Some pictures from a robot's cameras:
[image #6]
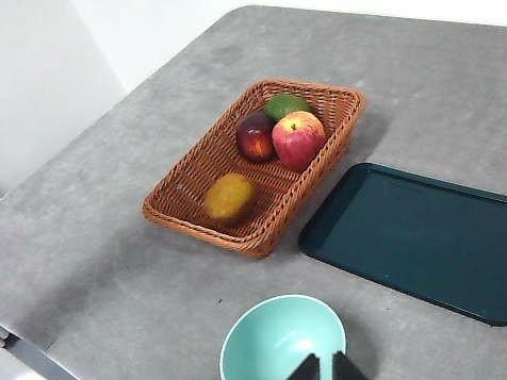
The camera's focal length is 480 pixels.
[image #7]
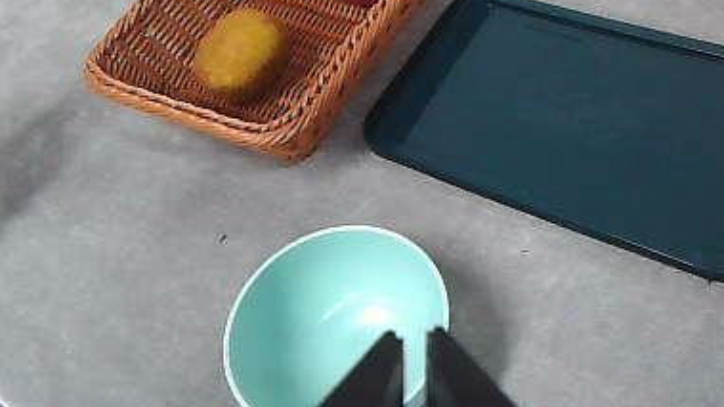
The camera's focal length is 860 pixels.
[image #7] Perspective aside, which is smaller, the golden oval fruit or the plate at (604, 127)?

The golden oval fruit.

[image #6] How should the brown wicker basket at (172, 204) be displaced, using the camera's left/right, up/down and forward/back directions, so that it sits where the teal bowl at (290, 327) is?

Right by 165 mm, down by 139 mm and back by 144 mm.

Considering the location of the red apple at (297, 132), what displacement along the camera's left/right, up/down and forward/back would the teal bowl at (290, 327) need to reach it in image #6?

Right by 1 mm, up by 228 mm and forward by 121 mm.

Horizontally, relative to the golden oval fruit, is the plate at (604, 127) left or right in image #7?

Right.

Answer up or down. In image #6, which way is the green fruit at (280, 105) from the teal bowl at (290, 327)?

Up.

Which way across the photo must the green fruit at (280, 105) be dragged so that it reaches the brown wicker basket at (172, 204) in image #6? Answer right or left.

Left.

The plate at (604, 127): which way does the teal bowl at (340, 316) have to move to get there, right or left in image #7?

Right.

